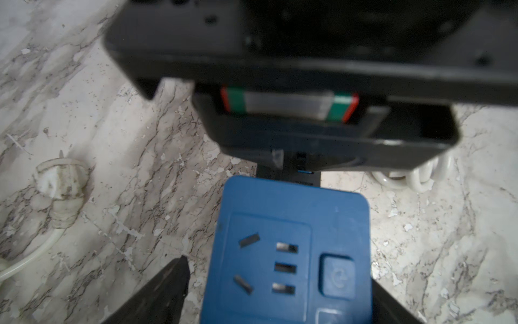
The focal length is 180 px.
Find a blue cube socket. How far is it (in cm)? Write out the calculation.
Location: (290, 269)
Endpoints: (213, 250), (369, 250)
Size in the image = 369 - 213 = 156 px
Real size ~ 5.6 cm
Distance from the camera = focal length * real size / size in the image = 180 * 5.6 / 156 = 6.5 cm
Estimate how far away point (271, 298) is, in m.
0.061
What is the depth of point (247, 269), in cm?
6.3
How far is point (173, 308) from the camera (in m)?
0.084
